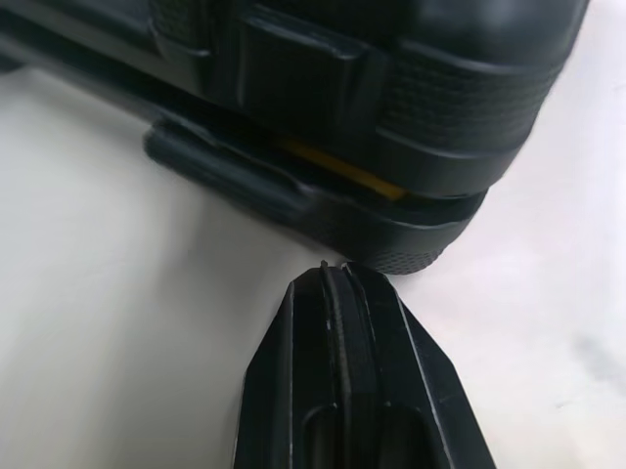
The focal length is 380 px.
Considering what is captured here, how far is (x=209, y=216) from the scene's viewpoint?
9.6cm

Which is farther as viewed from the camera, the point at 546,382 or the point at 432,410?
the point at 546,382

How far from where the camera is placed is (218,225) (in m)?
0.096

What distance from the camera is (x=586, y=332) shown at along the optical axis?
9.0 centimetres

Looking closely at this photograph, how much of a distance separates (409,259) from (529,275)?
3.5cm

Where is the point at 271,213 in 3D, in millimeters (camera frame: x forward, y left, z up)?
(87, 10, 5)

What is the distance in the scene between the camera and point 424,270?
0.315 ft

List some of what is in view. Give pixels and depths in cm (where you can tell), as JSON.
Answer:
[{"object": "thin yellow strip", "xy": [342, 168]}, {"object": "latch", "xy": [236, 176], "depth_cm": 8.5}]

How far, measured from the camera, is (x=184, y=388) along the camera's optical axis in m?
0.081

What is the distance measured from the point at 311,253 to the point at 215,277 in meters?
0.023

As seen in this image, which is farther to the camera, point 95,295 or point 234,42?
point 95,295

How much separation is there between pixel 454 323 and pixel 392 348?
34mm

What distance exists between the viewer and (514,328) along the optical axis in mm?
90

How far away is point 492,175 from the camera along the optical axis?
0.063 meters

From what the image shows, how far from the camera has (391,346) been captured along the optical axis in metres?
0.063

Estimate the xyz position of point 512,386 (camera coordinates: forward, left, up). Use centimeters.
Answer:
(8.4, -4.3, -3.3)

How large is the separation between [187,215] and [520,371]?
87 millimetres
